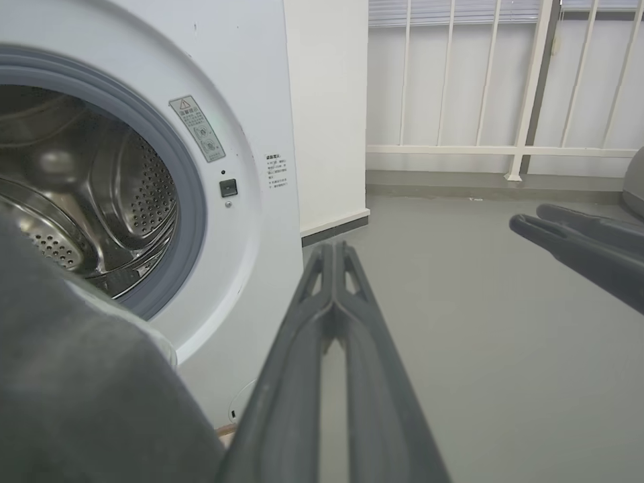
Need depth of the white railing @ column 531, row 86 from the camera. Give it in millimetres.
Close to 1595 mm.

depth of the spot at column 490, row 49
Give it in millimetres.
Approximately 1597 mm.

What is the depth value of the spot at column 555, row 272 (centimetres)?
Depth: 105.1 cm.

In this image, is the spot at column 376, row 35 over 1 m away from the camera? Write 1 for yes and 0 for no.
1

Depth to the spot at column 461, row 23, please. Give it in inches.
Around 62.2 in.

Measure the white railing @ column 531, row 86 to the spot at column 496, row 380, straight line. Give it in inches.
Just about 61.9 in.

